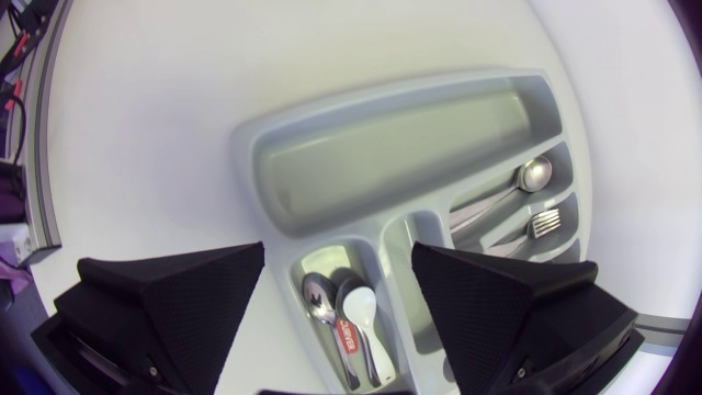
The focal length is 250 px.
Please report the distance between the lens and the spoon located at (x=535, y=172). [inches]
about 9.1in
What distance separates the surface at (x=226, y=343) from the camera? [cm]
about 6.8cm
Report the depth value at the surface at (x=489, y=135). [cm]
about 24.0cm
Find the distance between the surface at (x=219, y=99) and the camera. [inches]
about 7.0in
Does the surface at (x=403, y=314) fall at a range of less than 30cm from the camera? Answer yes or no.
yes
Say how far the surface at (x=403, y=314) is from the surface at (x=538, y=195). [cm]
about 21.6cm
